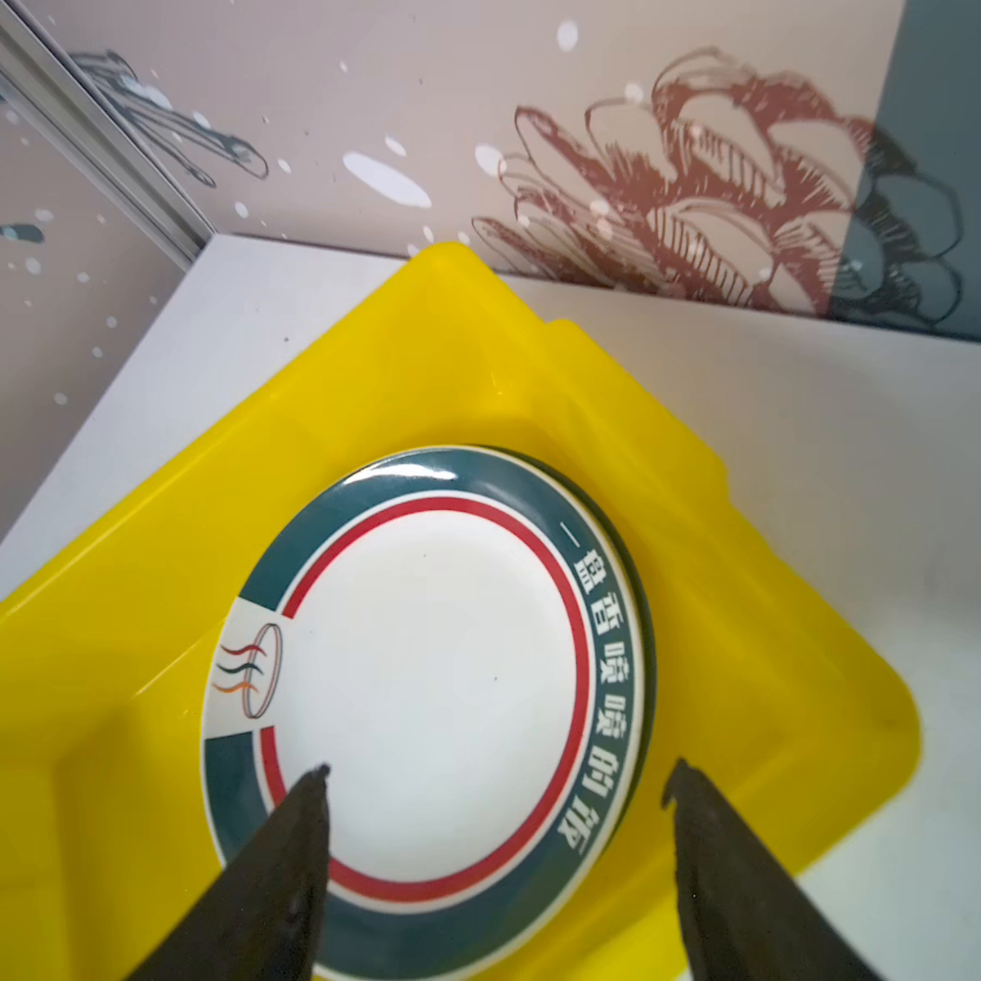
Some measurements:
how much do we translate the arm in the plane normal to the approach direction to target the yellow plastic bin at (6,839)
A) left: 25 centimetres, up: 18 centimetres B) left: 25 centimetres, down: 18 centimetres C) right: 25 centimetres, up: 18 centimetres D) right: 25 centimetres, down: 18 centimetres
B
Along the tool's pointing axis, how far past the tip is the plate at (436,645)?
A) 14 centimetres B) 8 centimetres C) 5 centimetres D) 23 centimetres
A
Tell me if the plate is further right than the fingers.
A) Yes B) No
B
How far should the end effector advance along its axis to be level with the yellow plastic bin?
A) 16 centimetres B) 11 centimetres C) 24 centimetres D) 7 centimetres
B
